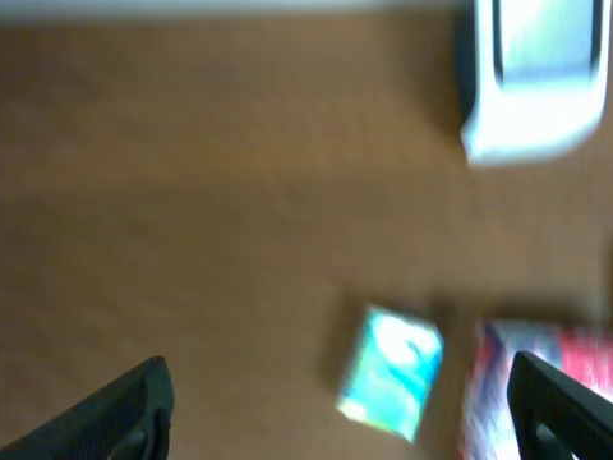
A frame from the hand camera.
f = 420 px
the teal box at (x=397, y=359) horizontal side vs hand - right
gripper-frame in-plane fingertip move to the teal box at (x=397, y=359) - right: 3.6 cm; down: 12.7 cm
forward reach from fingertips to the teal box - 14.0 cm
